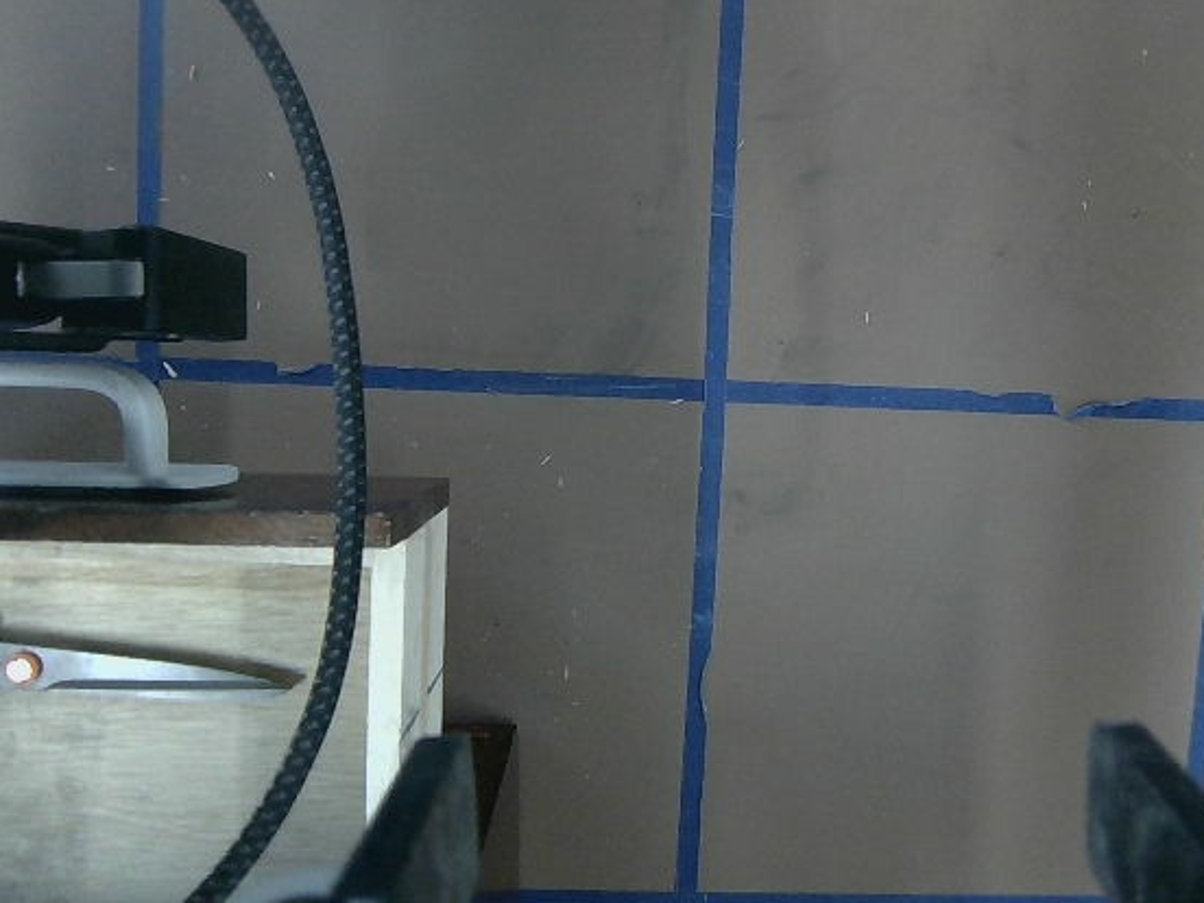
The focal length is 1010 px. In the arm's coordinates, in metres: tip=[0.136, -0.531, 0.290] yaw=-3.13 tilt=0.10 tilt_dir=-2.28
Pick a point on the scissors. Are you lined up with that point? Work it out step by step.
Scissors: at (31, 668)
Spot straight below the gripper: (690, 492)
Gap right in the picture ≈ -0.215 m
Gap up in the picture ≈ -0.033 m
Picture right, in the arm's axes = (cos(yaw), sin(yaw)) = (cos(-3.13), sin(-3.13)) = (-1.000, -0.012)
Picture up, in the arm's axes = (-sin(yaw), cos(yaw)) = (0.012, -1.000)
Move = gap right * picture right + gap up * picture up = -0.215 * (-1.000, -0.012) + (-0.033) * (0.012, -1.000) = (0.215, 0.036) m
Target = tip + move = (0.136, -0.531) + (0.215, 0.036) = (0.351, -0.495) m
Distance to move = sqrt(0.215^2 + 0.036^2) = 0.218 m
Lined up (within 0.02 m)? 0.218 >= 0.02, so no
